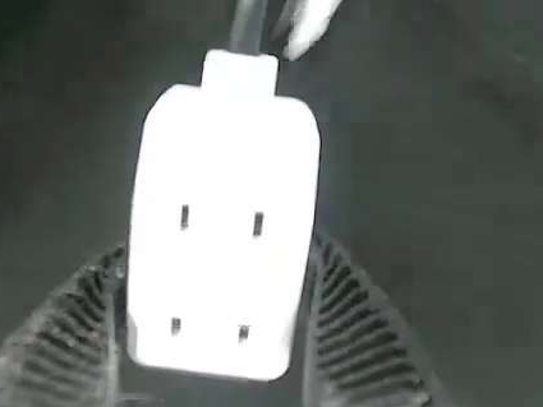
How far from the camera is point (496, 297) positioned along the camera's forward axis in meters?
0.32

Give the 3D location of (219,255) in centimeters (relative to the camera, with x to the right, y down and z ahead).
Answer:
(-1.0, 1.0, 11.3)

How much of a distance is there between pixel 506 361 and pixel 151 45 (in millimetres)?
254

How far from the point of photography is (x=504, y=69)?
0.31 metres

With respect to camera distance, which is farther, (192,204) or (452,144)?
(452,144)

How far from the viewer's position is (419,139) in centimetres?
30.1

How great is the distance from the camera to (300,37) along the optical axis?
0.27 meters

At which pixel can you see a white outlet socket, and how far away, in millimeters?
[222,221], 112 millimeters

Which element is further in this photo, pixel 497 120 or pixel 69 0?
pixel 497 120

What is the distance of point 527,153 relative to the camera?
0.32 meters

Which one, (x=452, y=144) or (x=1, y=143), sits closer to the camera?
(x=1, y=143)

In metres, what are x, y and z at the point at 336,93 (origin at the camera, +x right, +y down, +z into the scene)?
(0.033, -0.055, 0.287)

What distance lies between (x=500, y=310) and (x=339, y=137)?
134 millimetres

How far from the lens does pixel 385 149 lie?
0.30m

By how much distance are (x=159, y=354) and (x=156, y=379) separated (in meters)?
0.17

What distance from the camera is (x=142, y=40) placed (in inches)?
10.24

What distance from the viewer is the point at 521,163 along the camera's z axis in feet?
1.04

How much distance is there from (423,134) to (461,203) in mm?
43
